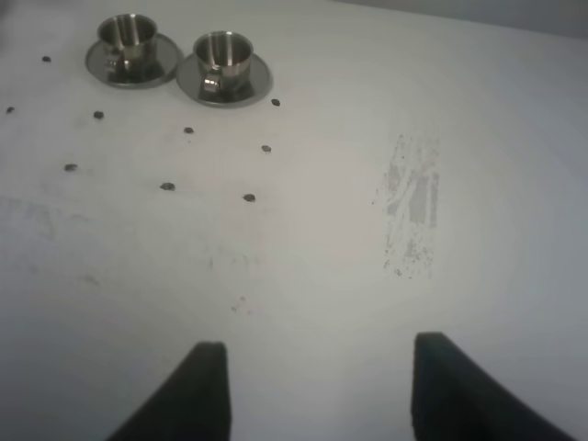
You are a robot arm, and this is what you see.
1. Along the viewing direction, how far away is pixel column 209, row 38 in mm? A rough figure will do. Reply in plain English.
From the lens, pixel column 209, row 38 is about 573 mm away.
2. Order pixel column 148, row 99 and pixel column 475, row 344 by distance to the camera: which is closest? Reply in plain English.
Of pixel column 148, row 99 and pixel column 475, row 344, nearest the camera position is pixel column 475, row 344.
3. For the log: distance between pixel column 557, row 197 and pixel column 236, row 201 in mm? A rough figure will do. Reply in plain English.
Between pixel column 557, row 197 and pixel column 236, row 201, the distance is 294 mm.
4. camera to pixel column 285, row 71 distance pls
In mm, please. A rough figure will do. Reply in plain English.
The distance between the lens and pixel column 285, row 71 is 611 mm.
